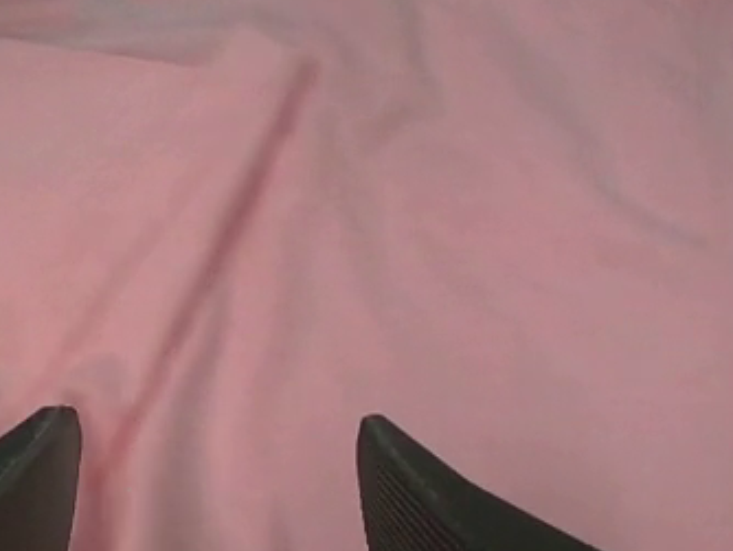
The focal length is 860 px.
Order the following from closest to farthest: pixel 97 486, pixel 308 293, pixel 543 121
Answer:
pixel 97 486 < pixel 308 293 < pixel 543 121

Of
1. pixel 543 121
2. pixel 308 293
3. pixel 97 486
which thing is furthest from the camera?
pixel 543 121

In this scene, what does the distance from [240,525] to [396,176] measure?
0.106 m

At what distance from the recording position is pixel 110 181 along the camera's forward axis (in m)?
0.244

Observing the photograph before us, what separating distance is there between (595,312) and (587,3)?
3.88 inches

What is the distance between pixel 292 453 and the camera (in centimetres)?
21.8

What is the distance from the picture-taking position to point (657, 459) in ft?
0.737

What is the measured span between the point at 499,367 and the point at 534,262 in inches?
1.24

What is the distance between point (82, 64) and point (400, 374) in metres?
0.135

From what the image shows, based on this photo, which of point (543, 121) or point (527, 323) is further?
point (543, 121)

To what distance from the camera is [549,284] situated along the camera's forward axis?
0.241 metres

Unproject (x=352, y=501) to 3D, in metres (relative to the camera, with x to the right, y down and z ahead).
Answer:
(-0.004, 0.057, 0.215)

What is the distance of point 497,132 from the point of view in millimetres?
257

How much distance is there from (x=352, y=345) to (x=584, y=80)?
0.346ft

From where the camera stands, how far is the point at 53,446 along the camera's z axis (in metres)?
0.123

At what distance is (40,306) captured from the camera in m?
0.228

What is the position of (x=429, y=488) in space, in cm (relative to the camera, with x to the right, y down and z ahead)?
(0.7, 2.6, 10.6)

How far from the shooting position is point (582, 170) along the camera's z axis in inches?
10.01

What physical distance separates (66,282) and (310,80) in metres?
0.094

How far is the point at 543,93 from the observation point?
0.263 m

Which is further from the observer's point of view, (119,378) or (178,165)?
(178,165)

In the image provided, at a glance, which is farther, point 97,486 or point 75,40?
point 75,40

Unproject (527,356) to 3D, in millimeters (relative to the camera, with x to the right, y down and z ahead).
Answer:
(41, 21, 232)
